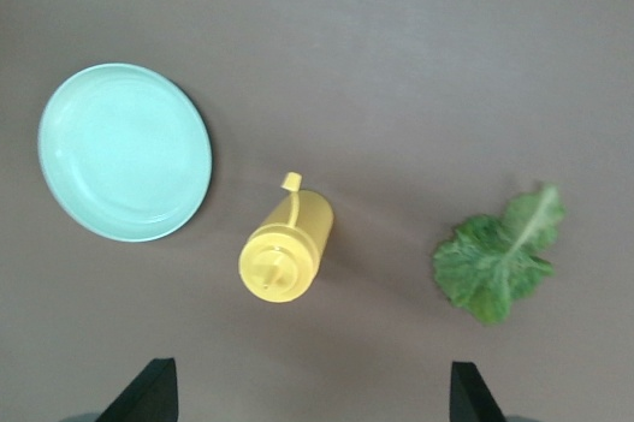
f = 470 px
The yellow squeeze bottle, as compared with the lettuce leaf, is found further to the left in the image.
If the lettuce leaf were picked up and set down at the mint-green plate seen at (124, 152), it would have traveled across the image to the left.
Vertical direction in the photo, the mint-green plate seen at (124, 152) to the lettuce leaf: down.
